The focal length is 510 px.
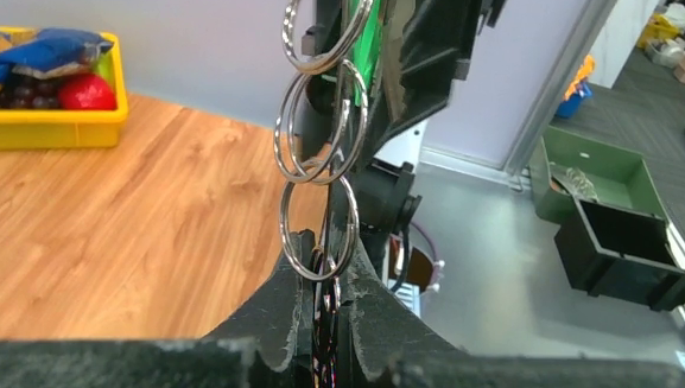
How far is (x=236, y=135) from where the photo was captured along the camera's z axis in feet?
2.595

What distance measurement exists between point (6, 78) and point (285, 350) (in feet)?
2.287

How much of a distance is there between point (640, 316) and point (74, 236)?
2.346 ft

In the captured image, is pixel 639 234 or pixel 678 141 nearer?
pixel 639 234

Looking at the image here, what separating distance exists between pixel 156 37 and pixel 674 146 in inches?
133.16

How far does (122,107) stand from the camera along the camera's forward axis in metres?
0.673

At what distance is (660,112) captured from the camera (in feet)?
11.965

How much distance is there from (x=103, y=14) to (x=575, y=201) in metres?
0.783

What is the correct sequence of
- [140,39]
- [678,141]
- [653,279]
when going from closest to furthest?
[653,279] → [140,39] → [678,141]

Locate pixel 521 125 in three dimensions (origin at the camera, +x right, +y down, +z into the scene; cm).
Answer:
(29.5, -11.4, 85.1)

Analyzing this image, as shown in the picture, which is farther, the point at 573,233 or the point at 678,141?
the point at 678,141

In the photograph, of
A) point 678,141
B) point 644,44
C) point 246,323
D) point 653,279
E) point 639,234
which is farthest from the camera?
point 644,44

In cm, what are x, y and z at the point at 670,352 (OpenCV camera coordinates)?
(41.0, 19.9, 65.0)

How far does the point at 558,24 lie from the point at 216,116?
53.7cm

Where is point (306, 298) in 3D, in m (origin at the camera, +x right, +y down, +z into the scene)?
(-0.007, 0.020, 0.098)

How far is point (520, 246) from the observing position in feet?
2.448

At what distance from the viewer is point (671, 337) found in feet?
2.199

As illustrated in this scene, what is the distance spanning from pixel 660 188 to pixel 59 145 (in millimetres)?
2921

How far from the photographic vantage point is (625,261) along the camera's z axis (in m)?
0.651

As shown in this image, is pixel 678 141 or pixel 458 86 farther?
pixel 678 141

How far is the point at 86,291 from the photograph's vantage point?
0.517 meters

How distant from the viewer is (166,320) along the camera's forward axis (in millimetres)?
515

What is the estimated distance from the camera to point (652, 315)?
697 mm
